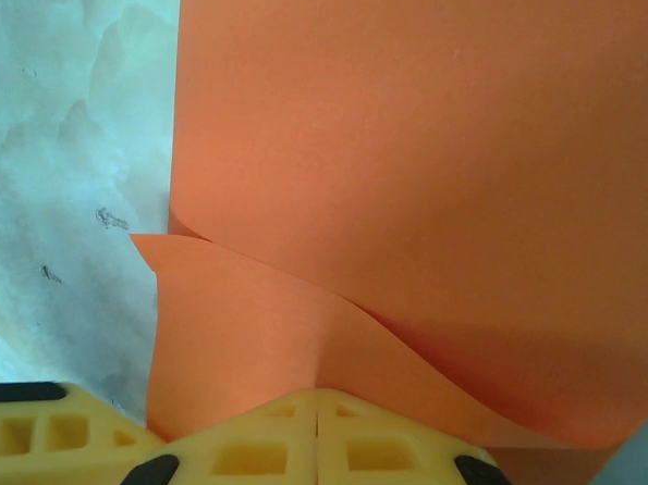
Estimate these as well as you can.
| 3D distance between the point at (566, 112) and the sheet near (426, 146) | 1.8cm |
| farther item, the sheet near (426, 146) vs the point at (32, 265) | the point at (32, 265) |
| the point at (167, 343) distance from viewpoint | 11.3cm |
| estimated depth of the point at (325, 56) | 6.5cm |
